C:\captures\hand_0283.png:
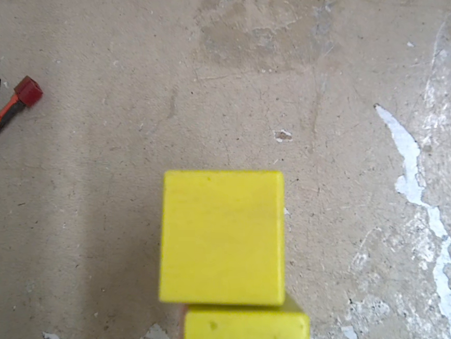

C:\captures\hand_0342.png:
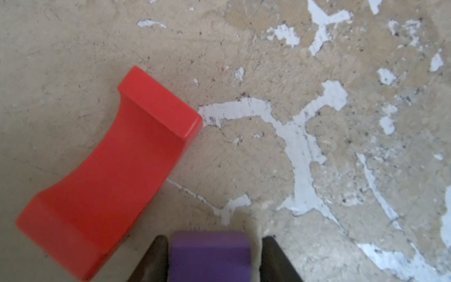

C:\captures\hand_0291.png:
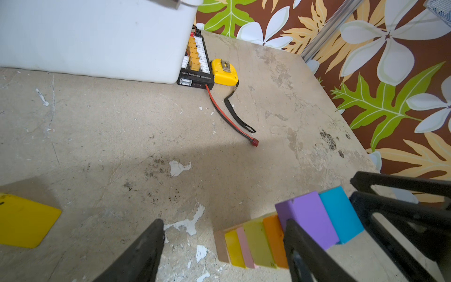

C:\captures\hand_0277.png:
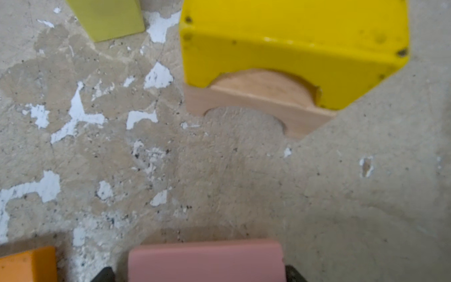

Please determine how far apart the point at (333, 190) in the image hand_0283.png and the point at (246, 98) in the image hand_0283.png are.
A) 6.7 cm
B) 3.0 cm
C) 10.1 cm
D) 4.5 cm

A

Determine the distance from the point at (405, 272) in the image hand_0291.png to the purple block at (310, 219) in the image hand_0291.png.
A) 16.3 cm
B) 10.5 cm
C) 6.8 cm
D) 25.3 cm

C

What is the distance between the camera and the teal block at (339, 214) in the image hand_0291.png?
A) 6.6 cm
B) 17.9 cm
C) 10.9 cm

C

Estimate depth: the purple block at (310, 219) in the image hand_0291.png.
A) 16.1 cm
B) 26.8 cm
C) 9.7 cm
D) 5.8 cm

C

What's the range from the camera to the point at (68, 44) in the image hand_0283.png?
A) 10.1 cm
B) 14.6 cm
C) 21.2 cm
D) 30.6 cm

C

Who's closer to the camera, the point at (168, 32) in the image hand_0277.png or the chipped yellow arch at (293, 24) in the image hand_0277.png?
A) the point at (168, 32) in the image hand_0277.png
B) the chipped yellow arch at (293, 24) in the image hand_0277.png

B

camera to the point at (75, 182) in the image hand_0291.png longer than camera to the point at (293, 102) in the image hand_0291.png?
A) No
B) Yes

A

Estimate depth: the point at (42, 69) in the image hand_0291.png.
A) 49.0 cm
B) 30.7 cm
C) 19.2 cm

C

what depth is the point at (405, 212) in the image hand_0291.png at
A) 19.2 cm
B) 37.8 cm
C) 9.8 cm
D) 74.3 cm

C

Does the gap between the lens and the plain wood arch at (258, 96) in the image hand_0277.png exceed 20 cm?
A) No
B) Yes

A

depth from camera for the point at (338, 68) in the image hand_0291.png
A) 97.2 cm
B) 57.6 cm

B

